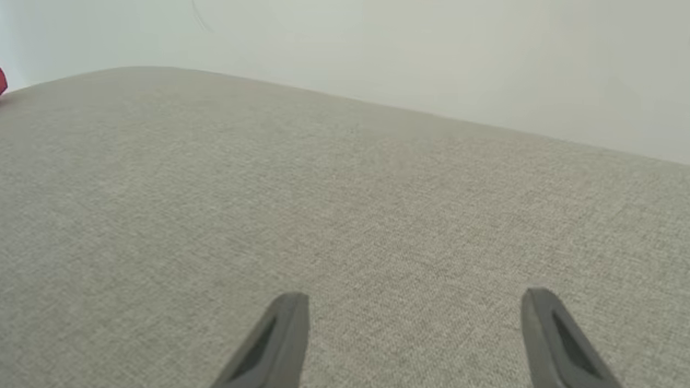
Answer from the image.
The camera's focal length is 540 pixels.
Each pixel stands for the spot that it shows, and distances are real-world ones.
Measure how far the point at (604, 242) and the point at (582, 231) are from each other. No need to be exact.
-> 1 centimeter
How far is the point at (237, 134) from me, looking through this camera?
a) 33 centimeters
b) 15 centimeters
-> a
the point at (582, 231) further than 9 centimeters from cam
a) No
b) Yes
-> b
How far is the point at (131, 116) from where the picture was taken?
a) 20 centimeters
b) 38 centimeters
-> b
